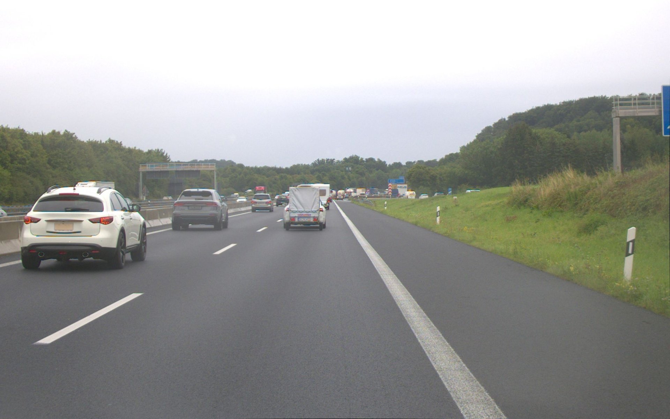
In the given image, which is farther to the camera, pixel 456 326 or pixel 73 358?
pixel 456 326

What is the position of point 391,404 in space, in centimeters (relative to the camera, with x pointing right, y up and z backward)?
(43, -144, -872)

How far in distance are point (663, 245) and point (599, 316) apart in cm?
1480

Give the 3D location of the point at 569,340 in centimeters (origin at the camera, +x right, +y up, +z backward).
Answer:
(250, -142, -1262)

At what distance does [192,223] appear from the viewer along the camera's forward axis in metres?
48.7

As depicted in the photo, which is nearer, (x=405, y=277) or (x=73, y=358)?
(x=73, y=358)

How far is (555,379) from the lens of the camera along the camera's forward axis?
9990 millimetres

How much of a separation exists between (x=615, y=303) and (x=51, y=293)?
832 centimetres

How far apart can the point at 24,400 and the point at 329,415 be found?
231cm

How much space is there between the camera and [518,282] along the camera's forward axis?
817 inches

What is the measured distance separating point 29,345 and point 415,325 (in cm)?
451

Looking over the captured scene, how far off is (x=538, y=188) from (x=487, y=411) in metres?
49.0

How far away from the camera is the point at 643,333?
43.4 feet

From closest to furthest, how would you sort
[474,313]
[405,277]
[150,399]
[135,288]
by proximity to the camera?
[150,399]
[474,313]
[135,288]
[405,277]

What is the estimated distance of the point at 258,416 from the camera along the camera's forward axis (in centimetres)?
822

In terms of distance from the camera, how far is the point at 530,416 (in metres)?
8.32

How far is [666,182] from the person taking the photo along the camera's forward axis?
35.4 m

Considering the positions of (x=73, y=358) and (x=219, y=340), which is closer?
(x=73, y=358)

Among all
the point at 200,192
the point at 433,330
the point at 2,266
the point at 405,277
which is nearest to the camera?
the point at 433,330

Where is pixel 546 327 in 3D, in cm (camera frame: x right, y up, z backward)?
(248, -141, -1386)

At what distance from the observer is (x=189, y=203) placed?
48.0 metres

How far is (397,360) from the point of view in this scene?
11126mm

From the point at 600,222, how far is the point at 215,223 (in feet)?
57.7
